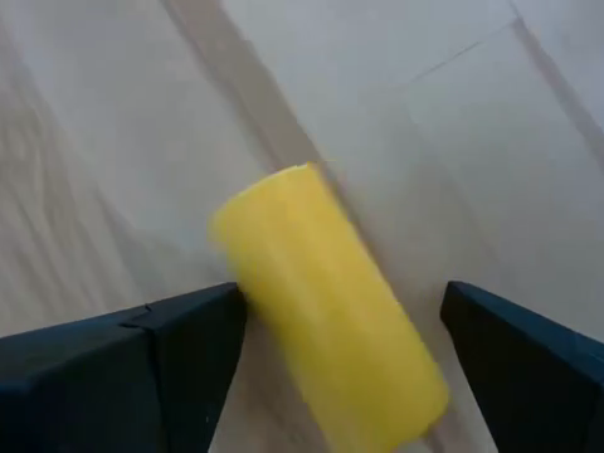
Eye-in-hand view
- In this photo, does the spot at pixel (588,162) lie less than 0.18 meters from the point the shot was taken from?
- Yes
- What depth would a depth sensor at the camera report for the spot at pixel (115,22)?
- Approximately 0.125 meters
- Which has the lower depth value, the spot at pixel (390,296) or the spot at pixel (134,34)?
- The spot at pixel (390,296)
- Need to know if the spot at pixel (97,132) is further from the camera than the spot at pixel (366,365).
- Yes
